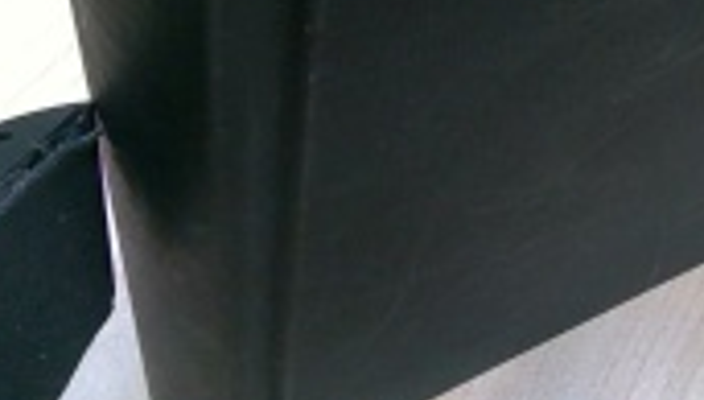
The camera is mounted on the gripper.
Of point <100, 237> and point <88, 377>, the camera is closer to point <100, 237>.
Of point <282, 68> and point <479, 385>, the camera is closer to point <282, 68>.
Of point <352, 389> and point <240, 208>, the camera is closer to point <240, 208>.
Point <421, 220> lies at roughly 9.6 cm from the camera.
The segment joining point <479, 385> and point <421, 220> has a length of 8.8 cm.
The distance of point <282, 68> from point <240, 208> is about 1.8 cm.
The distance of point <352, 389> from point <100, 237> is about 6.0 cm.
